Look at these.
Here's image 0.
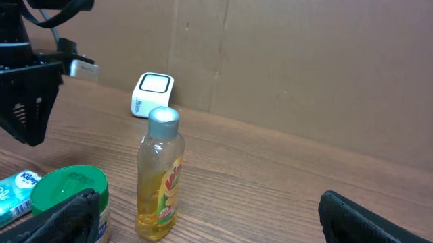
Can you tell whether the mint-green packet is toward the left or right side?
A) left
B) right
A) left
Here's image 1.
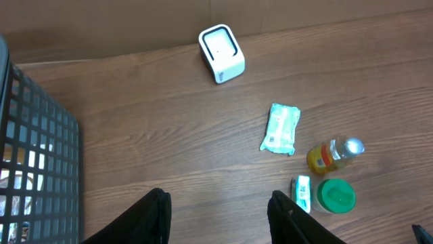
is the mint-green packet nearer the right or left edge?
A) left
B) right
B) right
